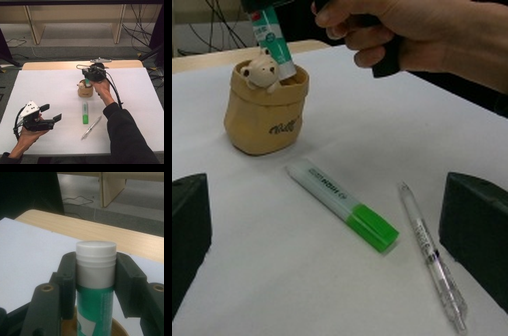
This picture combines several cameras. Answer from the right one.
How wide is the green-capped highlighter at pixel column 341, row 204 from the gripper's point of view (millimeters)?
roughly 21mm
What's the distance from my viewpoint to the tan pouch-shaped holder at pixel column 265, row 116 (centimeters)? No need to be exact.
roughly 29cm
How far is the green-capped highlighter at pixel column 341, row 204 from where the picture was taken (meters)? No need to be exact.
roughly 0.27m
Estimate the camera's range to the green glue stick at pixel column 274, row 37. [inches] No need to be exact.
roughly 11in
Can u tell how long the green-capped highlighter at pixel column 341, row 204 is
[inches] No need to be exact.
roughly 5in
